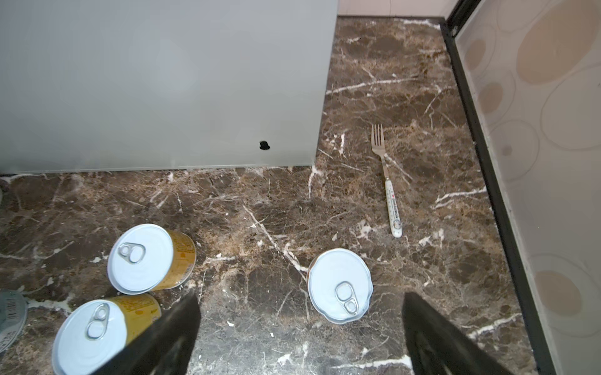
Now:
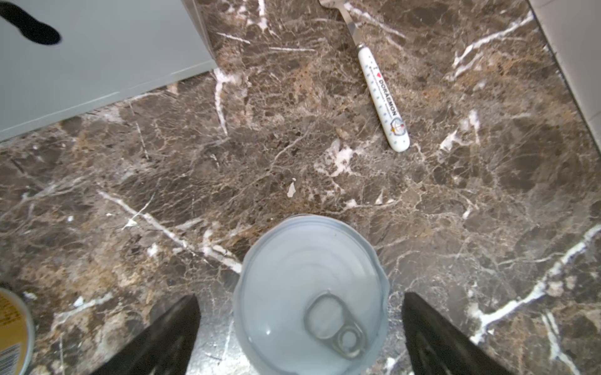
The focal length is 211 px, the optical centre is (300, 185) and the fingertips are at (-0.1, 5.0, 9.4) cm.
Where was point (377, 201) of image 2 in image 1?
[378, 259]
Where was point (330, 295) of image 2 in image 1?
[348, 282]
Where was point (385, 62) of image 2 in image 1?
[399, 188]
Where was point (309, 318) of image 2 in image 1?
[337, 290]
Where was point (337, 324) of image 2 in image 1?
[348, 295]
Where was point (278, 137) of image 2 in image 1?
[334, 208]
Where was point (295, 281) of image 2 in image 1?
[335, 272]
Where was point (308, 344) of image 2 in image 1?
[334, 300]
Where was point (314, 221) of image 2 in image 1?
[348, 252]
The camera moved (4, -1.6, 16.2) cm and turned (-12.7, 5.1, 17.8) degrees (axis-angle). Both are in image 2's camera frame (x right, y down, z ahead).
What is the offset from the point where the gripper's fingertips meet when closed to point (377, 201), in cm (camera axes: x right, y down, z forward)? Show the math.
Match in image 1: (378, 259)
Lens distortion: small, but non-square pixels can throw off triangulation
Depth: about 16.6 cm
Right of the camera = (x - centre x) * depth / focal length = (377 - 300) * 16.6 / 211 = 6.1 cm
Down from the camera = (y - centre y) * depth / focal length = (201 - 185) * 16.6 / 211 = 1.3 cm
Offset = (right, down, depth) - fingertips = (6.1, 1.3, 16.6) - (-0.1, 5.0, 9.4) = (6.2, -3.7, 7.2) cm
Is that point where the fingertips would close? no
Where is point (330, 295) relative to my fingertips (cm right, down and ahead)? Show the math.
Match in image 1: (348, 282)
Lens distortion: small
Without the rotation = (348, 282) rotated by (12.7, -5.1, -17.8) degrees = (344, 215)
Shift in y = 215 - 295 = -80 px
Pixels from centre = 215 - 185 = 30 px
Depth = (focal length * move down - pixels from centre * move ahead) / shift = (211 * (-1.6) - 30 * 16.2) / (-80) = (-337.6 - 486) / (-80) = -823.6 / (-80) = 10.3 cm
Right of the camera: about 1.5 cm
Down from the camera: about 5.1 cm
Offset = (right, down, depth) - fingertips = (1.5, 5.1, 10.3) - (-0.1, 5.0, 9.4) = (1.6, 0.1, 0.9) cm
Is that point where the fingertips would close? maybe
